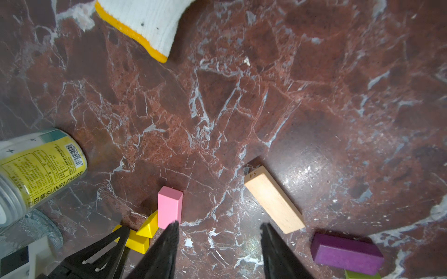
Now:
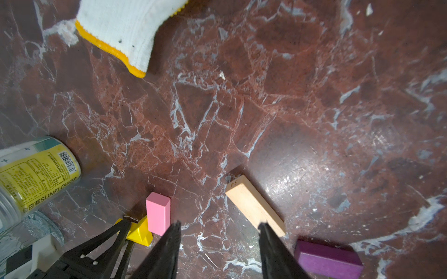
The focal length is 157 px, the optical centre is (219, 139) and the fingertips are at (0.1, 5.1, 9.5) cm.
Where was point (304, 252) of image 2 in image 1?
[324, 245]
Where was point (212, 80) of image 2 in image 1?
[236, 66]
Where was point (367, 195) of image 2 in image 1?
[390, 184]
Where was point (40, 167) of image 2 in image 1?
[46, 159]
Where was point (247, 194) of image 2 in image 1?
[267, 185]
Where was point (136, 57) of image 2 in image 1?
[159, 40]
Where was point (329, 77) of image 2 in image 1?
[359, 62]
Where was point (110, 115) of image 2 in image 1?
[123, 104]
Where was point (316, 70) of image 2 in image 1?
[345, 55]
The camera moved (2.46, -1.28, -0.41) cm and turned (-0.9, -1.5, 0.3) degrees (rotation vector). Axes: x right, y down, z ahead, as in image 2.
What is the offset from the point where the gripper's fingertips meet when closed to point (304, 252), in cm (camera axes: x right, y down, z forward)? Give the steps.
Match in image 1: (324, 245)
Lens distortion: small
Without the rotation = (324, 245) rotated by (0.9, 1.5, -0.3) degrees = (329, 243)
Parallax in x = 329 - 304 = 25 px
Pixels from centre = 329 - 219 = 110 px
Depth = (focal length × move right - pixels from centre × move ahead) / parallax = (157 × 2.46 - 110 × (-0.41)) / 25 = (386.22 - (-45.1)) / 25 = 431.32 / 25 = 17.3 cm
Right of the camera ≈ 9.5 cm
Down from the camera ≈ 11.7 cm
Offset = (right, down, depth) - fingertips = (9.5, 11.7, 17.3) - (0.1, 5.1, 9.5) = (9.4, 6.6, 7.8) cm
Between the fingers? no
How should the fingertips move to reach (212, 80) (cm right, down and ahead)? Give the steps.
Match in image 1: (236, 66)
Lens distortion: small
Without the rotation = (236, 66) rotated by (0.9, 1.5, -0.3) degrees = (240, 63)
Parallax in x = 240 - 212 = 28 px
Pixels from centre = 240 - 219 = 21 px
Depth = (focal length × move right - pixels from centre × move ahead) / parallax = (157 × 2.46 - 21 × (-0.41)) / 28 = (386.22 - (-8.61)) / 28 = 394.83 / 28 = 14.1 cm
Right of the camera ≈ -0.6 cm
Down from the camera ≈ -5.0 cm
Offset = (right, down, depth) - fingertips = (-0.6, -5.0, 14.1) - (0.1, 5.1, 9.5) = (-0.7, -10.1, 4.6) cm
Between the fingers? no
